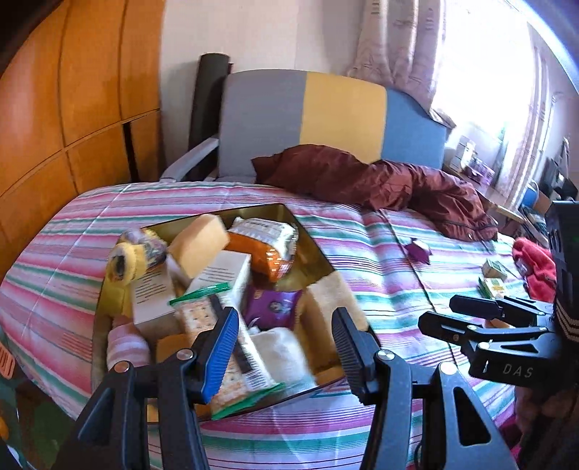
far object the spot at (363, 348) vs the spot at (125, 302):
the spot at (125, 302)
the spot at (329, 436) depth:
15.5 centimeters
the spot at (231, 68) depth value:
85.6 centimeters
